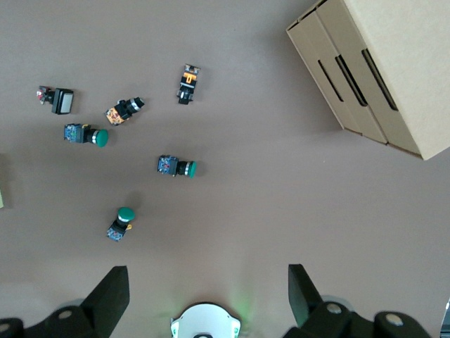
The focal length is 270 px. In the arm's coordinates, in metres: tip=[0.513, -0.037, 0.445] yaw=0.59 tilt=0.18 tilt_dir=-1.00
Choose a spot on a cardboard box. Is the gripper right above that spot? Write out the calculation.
Cardboard box: at (374, 55)
Spot straight below the gripper: (220, 137)
Offset right in the image ≈ 0.185 m
Offset up in the image ≈ 0.138 m
Image right, in the arm's axes = (cos(yaw), sin(yaw)) = (cos(0.59), sin(0.59)) = (0.831, 0.556)
Image up, in the arm's axes = (-sin(yaw), cos(yaw)) = (-0.556, 0.831)
Move = offset right × image right + offset up × image up = 0.185 × (0.831, 0.556) + 0.138 × (-0.556, 0.831) = (0.077, 0.218) m
New position = tip + move = (0.513, -0.037) + (0.077, 0.218) = (0.590, 0.181) m
Distance to move = √(0.077² + 0.218²) = 0.231 m
Lined up (within 0.02 m)? 0.231 ≥ 0.02, so no
